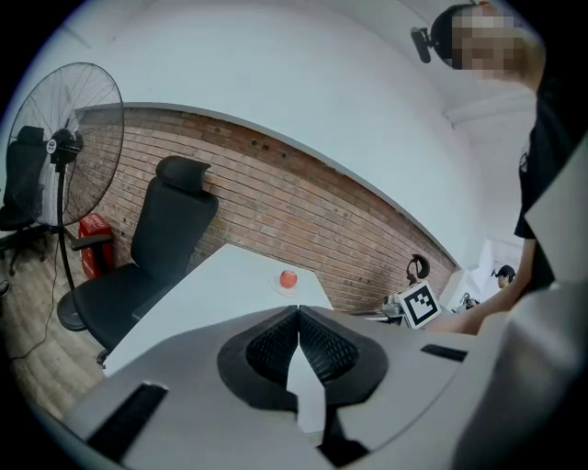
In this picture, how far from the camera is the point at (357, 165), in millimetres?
732 millimetres
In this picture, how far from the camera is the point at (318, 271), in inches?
39.0 inches
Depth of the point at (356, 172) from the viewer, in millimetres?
739 millimetres
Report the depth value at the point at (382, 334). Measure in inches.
2.4 inches
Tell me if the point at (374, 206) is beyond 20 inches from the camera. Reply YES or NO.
YES
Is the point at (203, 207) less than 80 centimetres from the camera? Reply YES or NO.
YES
